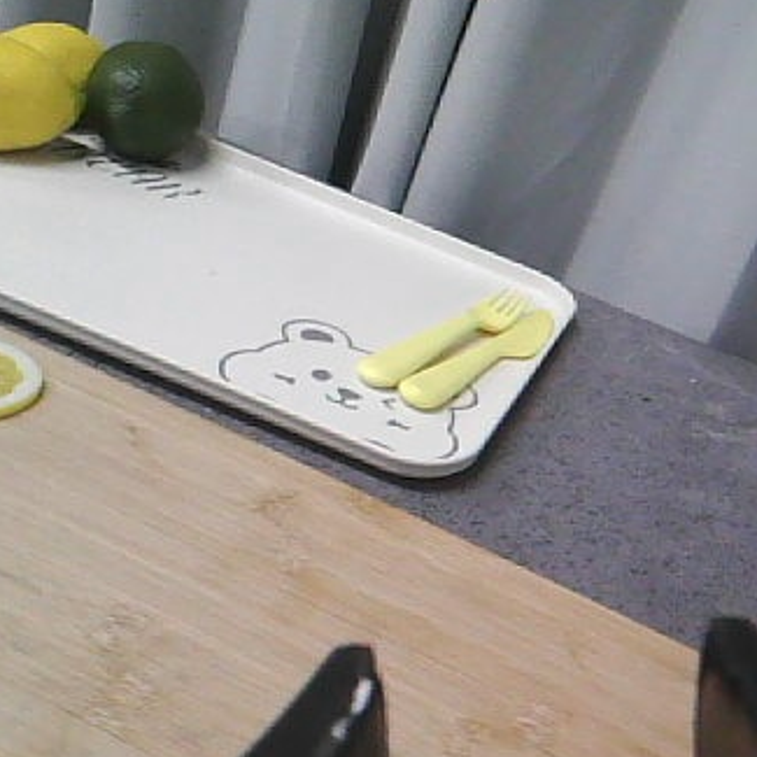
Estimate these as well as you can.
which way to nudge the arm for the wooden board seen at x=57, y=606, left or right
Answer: From what I can see, left.
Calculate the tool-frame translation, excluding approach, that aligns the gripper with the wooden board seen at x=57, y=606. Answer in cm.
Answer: Go 14.5 cm left and 10.6 cm down.
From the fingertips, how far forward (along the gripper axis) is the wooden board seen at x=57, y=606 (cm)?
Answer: Roughly 20.2 cm ahead of the tips.
